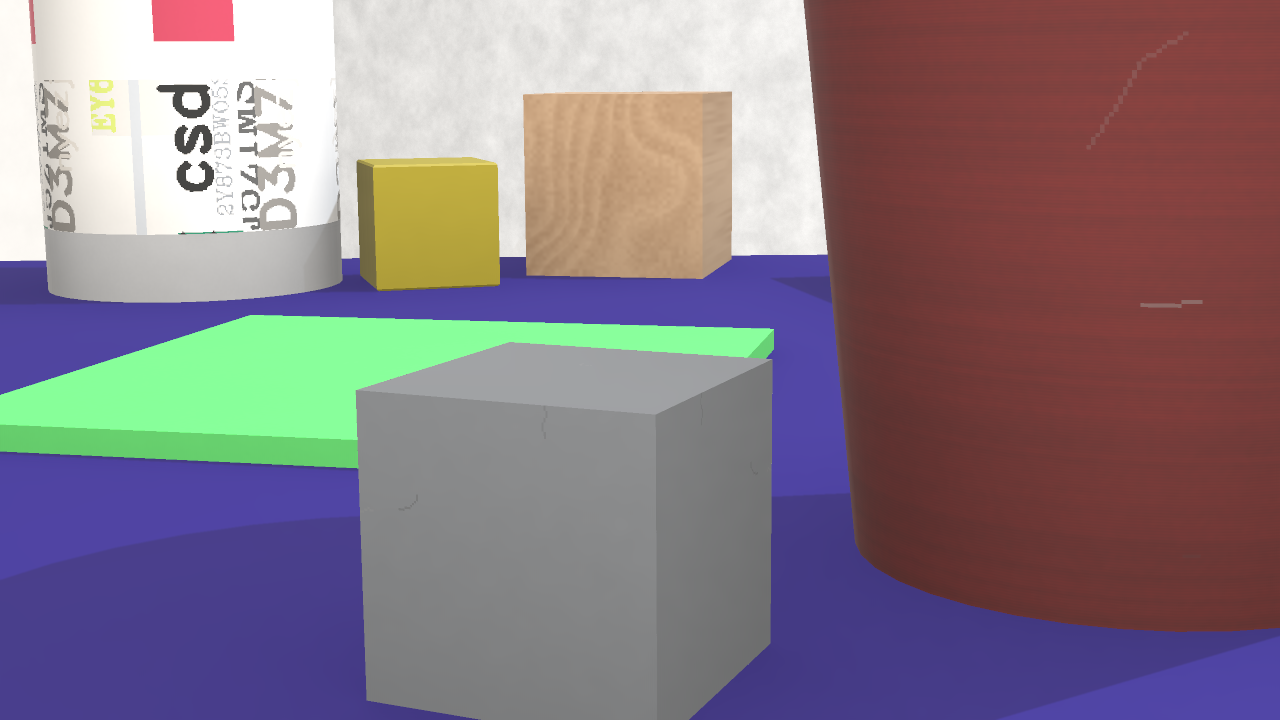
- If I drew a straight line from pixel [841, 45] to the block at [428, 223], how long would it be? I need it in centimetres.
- 24.0 cm
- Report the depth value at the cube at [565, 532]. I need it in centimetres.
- 12.4 cm
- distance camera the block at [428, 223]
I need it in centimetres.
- 38.7 cm
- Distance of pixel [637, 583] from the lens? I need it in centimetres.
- 12.2 cm
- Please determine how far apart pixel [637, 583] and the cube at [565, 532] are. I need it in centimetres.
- 0.7 cm
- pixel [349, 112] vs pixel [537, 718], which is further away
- pixel [349, 112]
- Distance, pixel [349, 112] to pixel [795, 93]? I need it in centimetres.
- 109.6 cm
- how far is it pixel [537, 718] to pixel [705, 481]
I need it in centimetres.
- 2.2 cm
